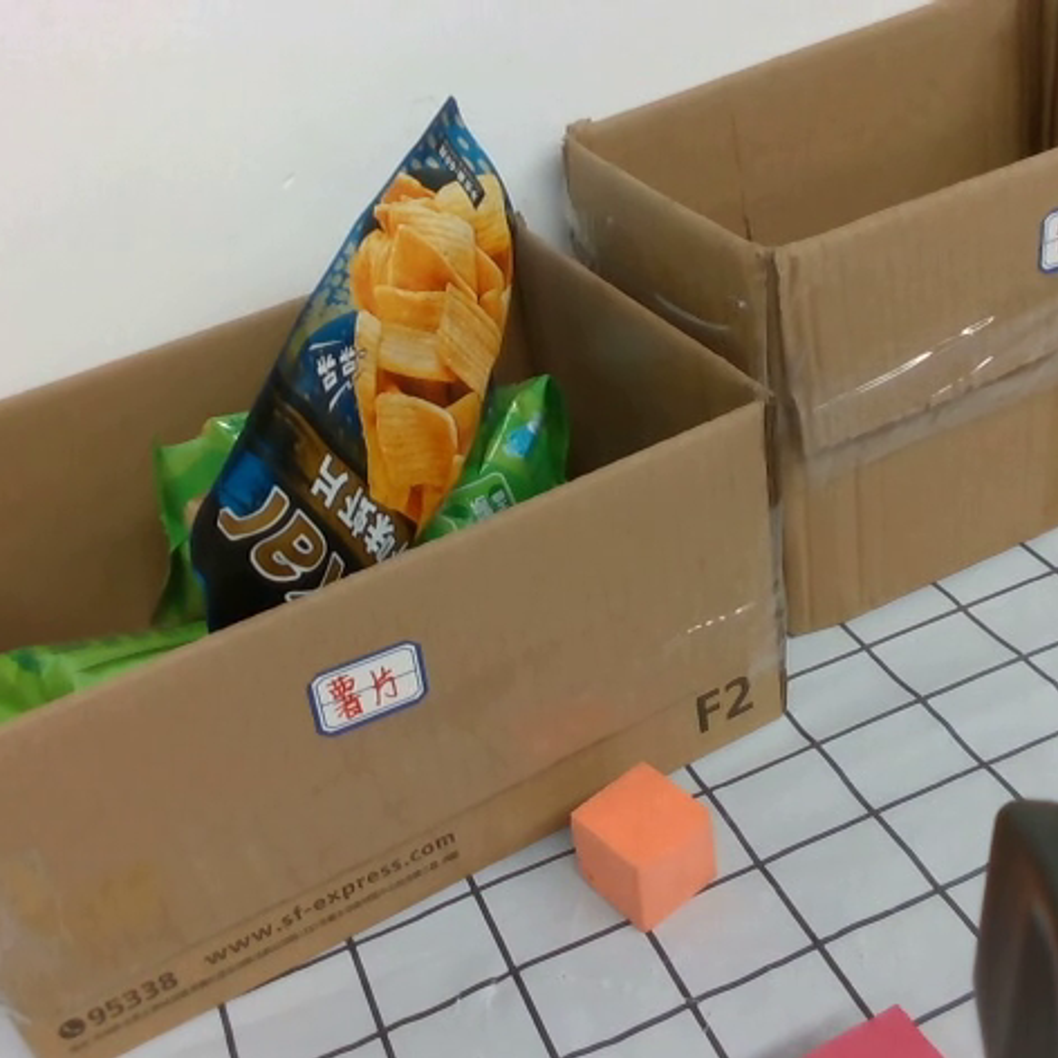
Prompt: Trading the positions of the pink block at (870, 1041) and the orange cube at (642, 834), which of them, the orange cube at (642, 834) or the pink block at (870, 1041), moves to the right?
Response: The orange cube

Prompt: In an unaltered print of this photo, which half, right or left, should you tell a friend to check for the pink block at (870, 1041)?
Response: Right

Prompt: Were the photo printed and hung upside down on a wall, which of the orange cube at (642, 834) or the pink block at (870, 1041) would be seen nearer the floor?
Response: The orange cube

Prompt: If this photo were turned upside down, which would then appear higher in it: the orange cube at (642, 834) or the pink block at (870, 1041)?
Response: The pink block

